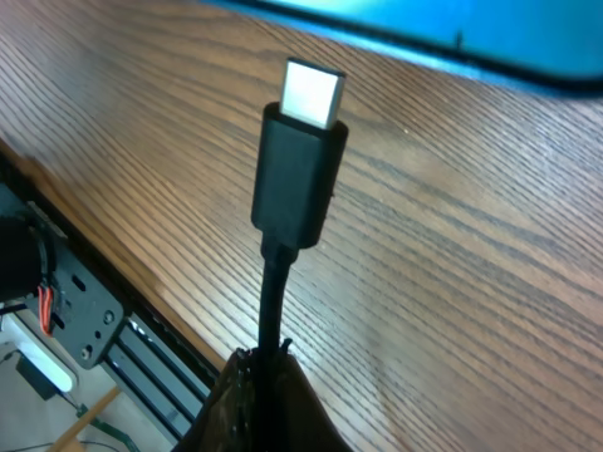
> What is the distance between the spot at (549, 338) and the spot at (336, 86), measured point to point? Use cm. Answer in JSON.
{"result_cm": 21.0}
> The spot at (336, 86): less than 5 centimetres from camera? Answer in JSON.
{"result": false}
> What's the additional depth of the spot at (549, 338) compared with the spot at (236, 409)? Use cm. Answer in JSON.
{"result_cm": 15.6}
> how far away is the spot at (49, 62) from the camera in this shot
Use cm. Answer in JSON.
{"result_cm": 31.0}
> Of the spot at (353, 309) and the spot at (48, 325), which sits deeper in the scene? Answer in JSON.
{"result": "spot at (48, 325)"}
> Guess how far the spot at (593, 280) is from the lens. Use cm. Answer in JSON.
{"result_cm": 21.2}
